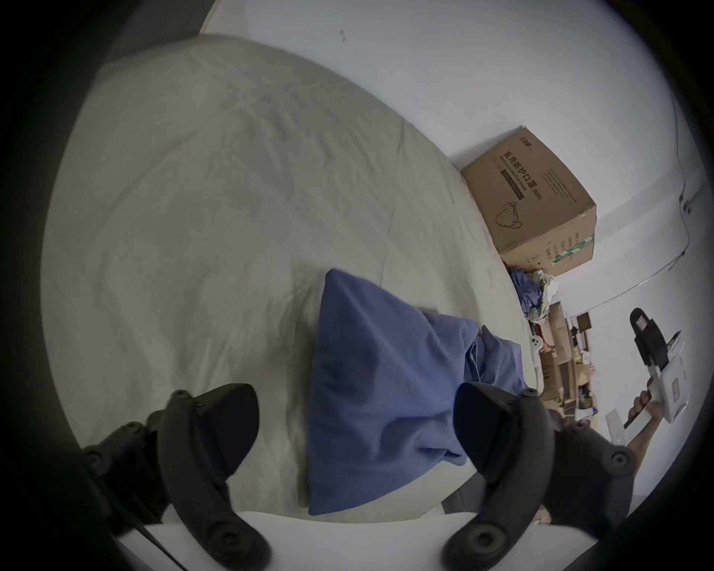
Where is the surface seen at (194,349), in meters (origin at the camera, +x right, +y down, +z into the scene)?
(-0.092, 0.035, 0.092)

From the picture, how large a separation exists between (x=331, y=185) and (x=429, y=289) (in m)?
0.178

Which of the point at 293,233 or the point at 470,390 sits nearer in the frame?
the point at 470,390

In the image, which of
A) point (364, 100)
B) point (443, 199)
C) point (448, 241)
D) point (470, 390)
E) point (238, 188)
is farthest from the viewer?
point (364, 100)

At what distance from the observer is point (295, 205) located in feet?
0.595

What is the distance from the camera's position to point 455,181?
0.708 m

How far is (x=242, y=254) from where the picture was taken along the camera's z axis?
0.439 ft

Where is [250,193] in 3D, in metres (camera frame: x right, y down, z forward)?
(-0.092, -0.080, 0.155)

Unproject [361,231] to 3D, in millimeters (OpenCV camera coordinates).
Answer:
(4, -60, 224)

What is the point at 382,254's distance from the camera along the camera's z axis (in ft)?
0.757

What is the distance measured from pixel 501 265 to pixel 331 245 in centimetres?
73.9

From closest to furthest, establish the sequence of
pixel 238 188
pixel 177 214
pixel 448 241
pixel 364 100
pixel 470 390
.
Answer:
1. pixel 470 390
2. pixel 177 214
3. pixel 238 188
4. pixel 448 241
5. pixel 364 100

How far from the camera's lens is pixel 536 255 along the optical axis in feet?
2.337

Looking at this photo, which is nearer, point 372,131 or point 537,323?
point 372,131

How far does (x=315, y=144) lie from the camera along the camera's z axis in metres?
0.241

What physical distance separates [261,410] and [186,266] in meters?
0.100

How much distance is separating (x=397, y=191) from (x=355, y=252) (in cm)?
18.3

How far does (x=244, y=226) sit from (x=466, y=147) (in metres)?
1.228

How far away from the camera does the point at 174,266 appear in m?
0.100

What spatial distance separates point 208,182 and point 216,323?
4.67 inches

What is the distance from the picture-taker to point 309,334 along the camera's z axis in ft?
0.478

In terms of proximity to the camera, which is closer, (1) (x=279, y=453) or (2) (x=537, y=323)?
(1) (x=279, y=453)

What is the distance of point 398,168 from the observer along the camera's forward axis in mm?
373
